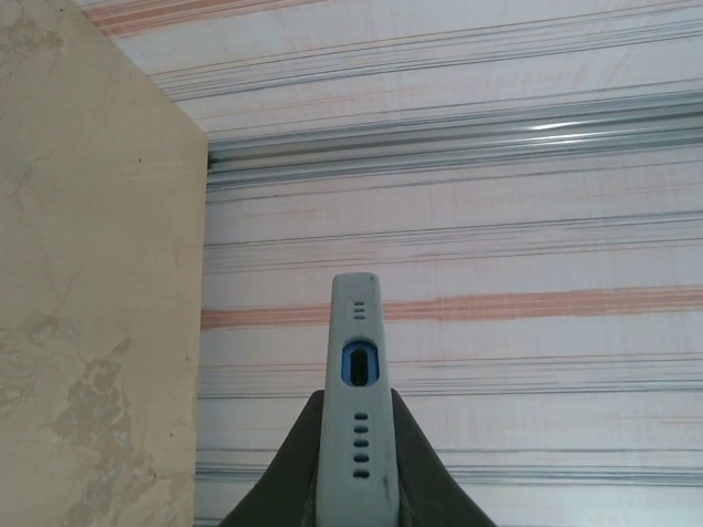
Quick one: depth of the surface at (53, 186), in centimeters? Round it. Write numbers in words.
Thirty-six centimetres.

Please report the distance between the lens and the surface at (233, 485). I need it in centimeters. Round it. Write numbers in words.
Sixty-two centimetres.

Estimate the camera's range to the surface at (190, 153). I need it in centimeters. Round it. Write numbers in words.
Sixty centimetres.

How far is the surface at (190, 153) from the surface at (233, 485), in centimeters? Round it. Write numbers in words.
Forty-eight centimetres.

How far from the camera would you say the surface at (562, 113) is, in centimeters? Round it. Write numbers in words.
Sixty-one centimetres.

